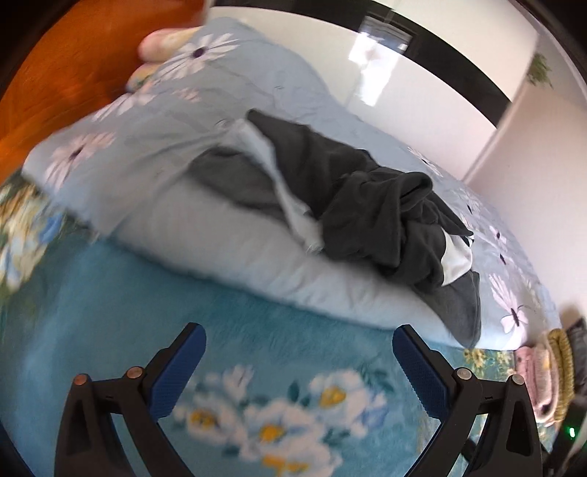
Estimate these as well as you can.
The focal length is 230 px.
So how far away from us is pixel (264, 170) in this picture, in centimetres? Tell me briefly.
Pixel (264, 170) appears at a camera distance of 28.1 cm.
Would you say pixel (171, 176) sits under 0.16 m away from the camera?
No.
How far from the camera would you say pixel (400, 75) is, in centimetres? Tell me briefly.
Measured from the camera, pixel (400, 75) is 85.1 cm away.
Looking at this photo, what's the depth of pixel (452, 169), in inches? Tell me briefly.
The z-distance from the camera to pixel (452, 169) is 45.5 in.
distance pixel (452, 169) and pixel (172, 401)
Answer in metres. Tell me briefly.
The vector from pixel (452, 169) to pixel (172, 401) has a length of 1.679 m.
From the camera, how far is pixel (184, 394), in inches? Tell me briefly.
From the lens, pixel (184, 394) is about 5.9 in away.
